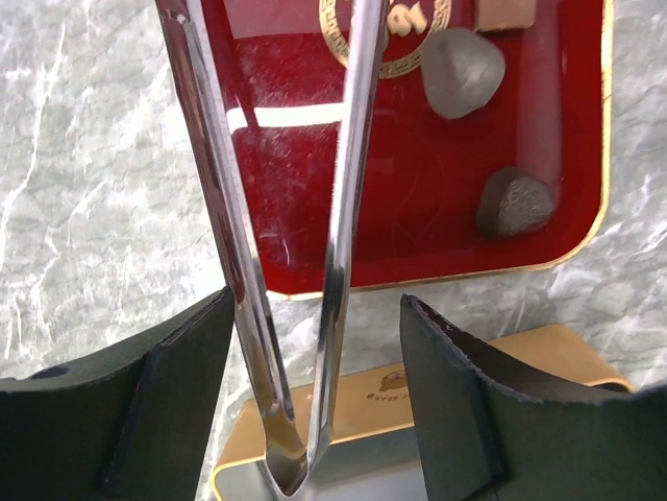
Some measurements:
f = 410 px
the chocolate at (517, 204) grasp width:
3.0 centimeters
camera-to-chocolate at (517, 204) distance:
17.6 centimeters
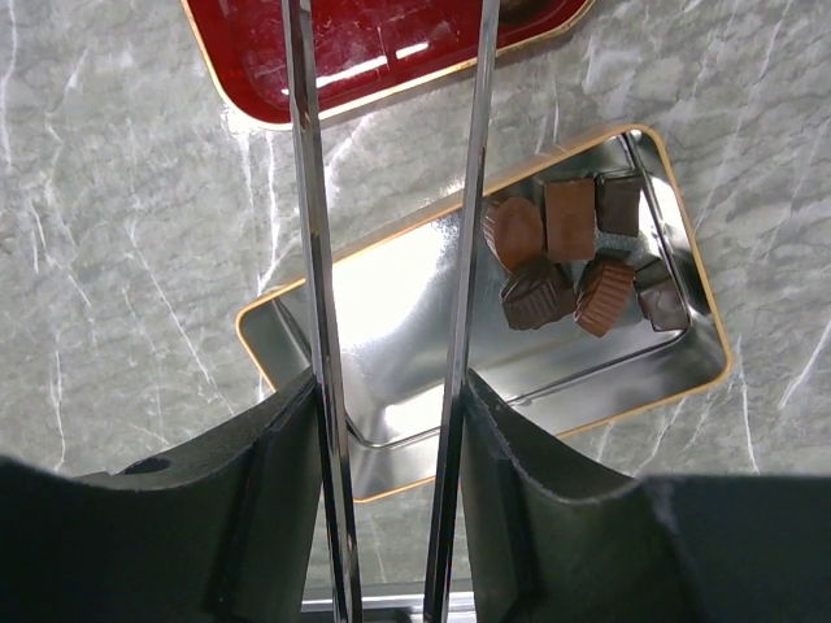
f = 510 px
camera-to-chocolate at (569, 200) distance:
22.1 centimeters
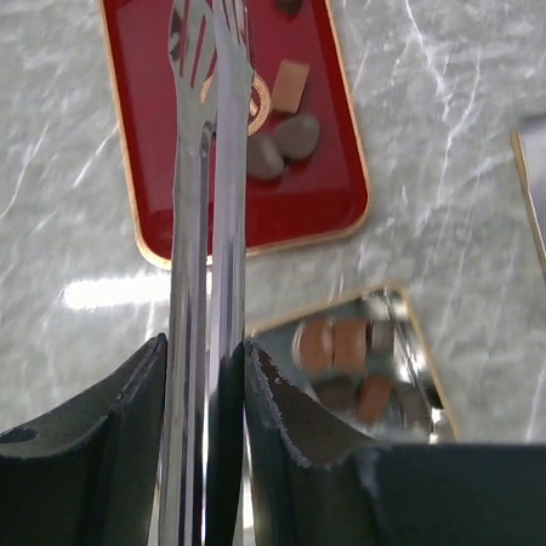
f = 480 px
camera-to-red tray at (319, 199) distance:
35.0 centimeters
